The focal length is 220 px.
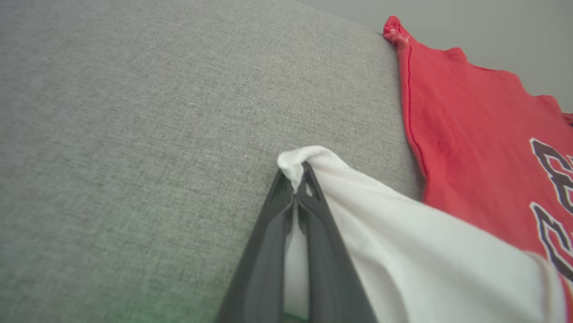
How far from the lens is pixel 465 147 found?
0.13 m

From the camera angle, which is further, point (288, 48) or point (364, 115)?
point (288, 48)

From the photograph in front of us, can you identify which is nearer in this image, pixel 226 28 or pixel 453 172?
pixel 453 172

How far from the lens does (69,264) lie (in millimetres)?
70

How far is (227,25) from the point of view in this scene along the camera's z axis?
0.17 meters

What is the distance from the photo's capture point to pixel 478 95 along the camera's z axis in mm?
209

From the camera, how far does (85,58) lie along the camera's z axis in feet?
0.40

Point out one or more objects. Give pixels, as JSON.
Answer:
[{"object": "dark lettering", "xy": [563, 181]}]

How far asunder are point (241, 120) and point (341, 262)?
8.6 centimetres

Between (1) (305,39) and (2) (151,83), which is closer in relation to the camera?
(2) (151,83)

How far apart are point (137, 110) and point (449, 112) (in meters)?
0.20

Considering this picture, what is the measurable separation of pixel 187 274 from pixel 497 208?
15.5 centimetres

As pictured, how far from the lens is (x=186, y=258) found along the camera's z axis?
7.9 centimetres

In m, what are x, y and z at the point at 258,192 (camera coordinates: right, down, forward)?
(-0.012, 0.017, 0.098)

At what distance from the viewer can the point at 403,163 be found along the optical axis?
5.00 inches

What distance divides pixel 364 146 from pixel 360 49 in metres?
0.12

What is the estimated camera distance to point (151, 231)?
0.08 m

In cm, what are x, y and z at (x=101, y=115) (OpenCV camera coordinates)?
(-9.0, -1.8, 10.3)
